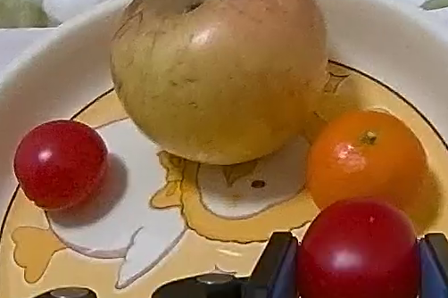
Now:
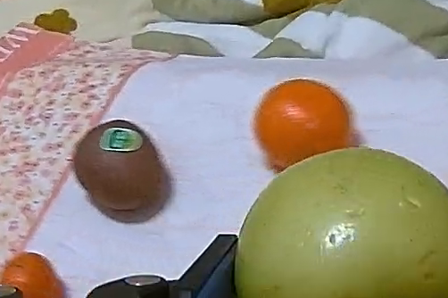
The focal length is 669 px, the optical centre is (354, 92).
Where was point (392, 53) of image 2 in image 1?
out of view
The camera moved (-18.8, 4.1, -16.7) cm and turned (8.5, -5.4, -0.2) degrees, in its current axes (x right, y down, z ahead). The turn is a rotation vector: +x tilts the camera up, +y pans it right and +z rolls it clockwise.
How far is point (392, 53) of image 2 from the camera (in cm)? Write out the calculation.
In image 1: out of view, so can't triangulate
Depth by eye ≈ 74.3 cm
